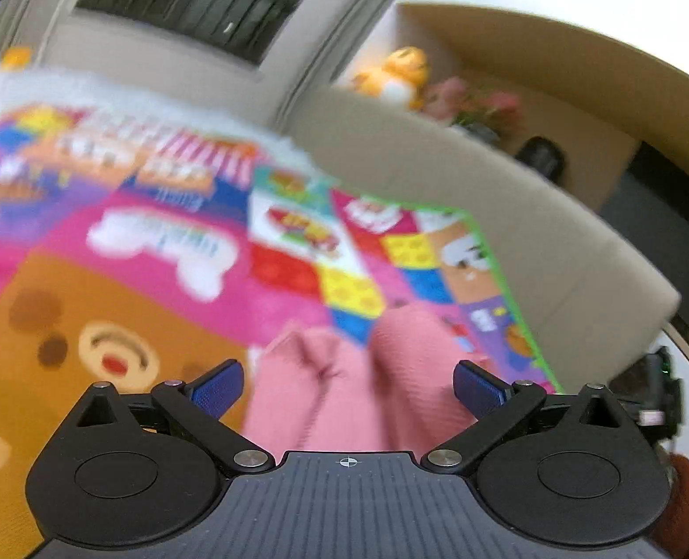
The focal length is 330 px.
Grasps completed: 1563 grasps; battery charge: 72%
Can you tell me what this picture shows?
A black and grey two-fingered gripper faces a crumpled pink cloth lying on a bright cartoon-printed mat, with a beige padded panel and a shelf holding a yellow plush-like toy behind.
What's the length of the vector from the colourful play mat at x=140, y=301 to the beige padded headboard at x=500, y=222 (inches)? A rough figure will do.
25 in.
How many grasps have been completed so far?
1563 grasps
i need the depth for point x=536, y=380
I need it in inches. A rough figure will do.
18 in.
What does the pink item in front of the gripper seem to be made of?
Soft fabric
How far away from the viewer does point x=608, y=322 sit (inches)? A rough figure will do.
17 in.
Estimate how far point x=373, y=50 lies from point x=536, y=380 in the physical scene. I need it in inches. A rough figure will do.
57 in.
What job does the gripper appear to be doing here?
Handling a pink cloth, perhaps folding it
